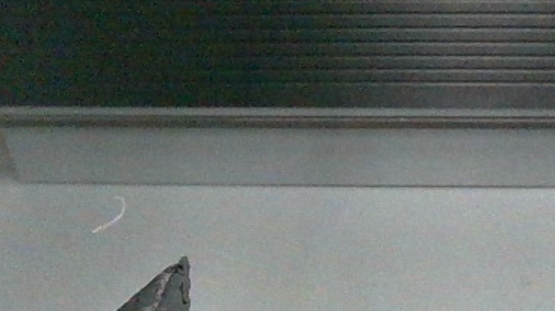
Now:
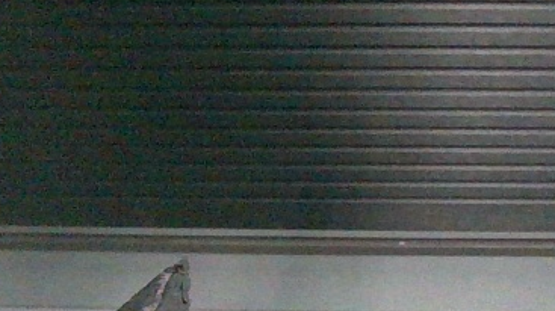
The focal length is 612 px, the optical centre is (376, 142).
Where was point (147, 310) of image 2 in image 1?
on the gripper
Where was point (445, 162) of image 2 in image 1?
[436, 59]
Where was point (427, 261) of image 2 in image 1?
[424, 146]
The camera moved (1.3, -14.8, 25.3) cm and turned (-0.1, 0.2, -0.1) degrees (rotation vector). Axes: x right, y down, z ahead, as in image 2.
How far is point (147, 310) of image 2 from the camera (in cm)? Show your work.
In image 1: it moves with the camera, so can't triangulate
Estimated depth ≈ 8.6 cm
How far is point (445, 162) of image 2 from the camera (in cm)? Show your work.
In image 1: (436, 59)
Lens distortion: small
Corrected for the turn = (436, 59) rotated by (0.1, -0.2, 0.1) degrees = (434, 58)
Parallax in y = 58 − 162 = -104 px
Pixels from centre = 58 − 142 = -84 px
Depth = (focal length × move down − pixels from centre × move ahead) ÷ parallax = (612 × (-14.8) − (-84) × 25.3) ÷ (-104) = (-9057.6 − (-2125.2)) ÷ (-104) = -6932.4 ÷ (-104) = 66.7 cm
